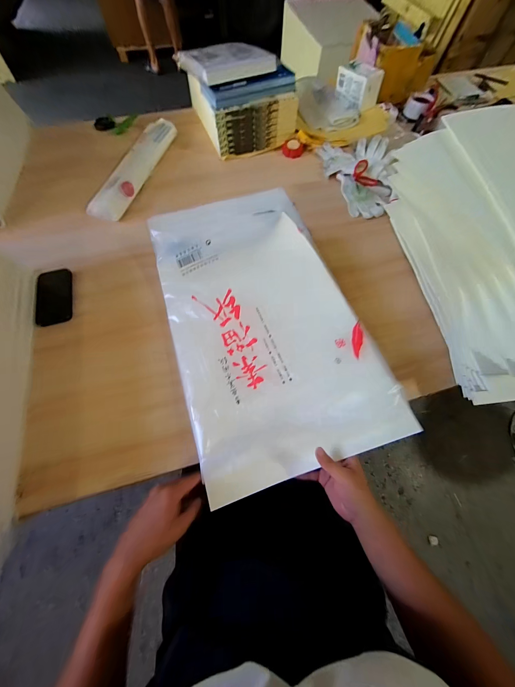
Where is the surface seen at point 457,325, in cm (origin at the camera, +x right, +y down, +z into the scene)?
(40.2, -3.6, 48.2)

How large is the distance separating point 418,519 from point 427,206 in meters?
1.28

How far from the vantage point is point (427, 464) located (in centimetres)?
115.7

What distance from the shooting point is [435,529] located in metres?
1.08

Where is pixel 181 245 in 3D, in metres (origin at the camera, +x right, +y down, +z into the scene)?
(-0.178, -0.230, 0.559)

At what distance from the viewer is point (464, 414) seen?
1.24 meters

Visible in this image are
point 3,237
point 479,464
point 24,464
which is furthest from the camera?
point 479,464

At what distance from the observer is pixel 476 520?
1.09 m

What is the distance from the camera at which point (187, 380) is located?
46.9 cm

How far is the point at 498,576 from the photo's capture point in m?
1.03

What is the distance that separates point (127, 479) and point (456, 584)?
4.720 feet

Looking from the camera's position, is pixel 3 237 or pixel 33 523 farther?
pixel 33 523

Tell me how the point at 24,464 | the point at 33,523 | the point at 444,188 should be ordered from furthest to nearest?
the point at 33,523 → the point at 444,188 → the point at 24,464

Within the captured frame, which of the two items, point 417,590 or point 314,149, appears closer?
point 417,590

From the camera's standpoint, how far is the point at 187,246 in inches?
22.04

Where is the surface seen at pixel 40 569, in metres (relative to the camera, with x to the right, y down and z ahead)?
(-0.902, 0.937, 0.994)

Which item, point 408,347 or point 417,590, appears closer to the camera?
point 417,590

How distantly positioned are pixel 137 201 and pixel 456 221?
0.78 meters

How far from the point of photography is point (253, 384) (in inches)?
18.20

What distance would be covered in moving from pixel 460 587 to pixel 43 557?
174.1 centimetres

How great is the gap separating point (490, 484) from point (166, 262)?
1712mm

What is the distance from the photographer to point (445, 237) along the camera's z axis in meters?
0.48

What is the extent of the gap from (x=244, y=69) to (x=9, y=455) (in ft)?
3.48
